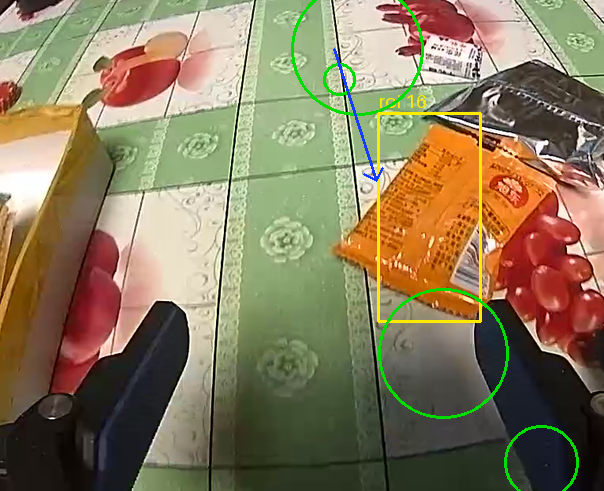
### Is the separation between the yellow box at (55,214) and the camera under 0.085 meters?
No

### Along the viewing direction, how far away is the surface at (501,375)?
0.098 meters

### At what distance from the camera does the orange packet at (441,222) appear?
0.184 meters

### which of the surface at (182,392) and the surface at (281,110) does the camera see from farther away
The surface at (281,110)

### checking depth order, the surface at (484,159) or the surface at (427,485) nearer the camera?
The surface at (427,485)

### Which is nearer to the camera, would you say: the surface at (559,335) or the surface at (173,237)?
The surface at (559,335)

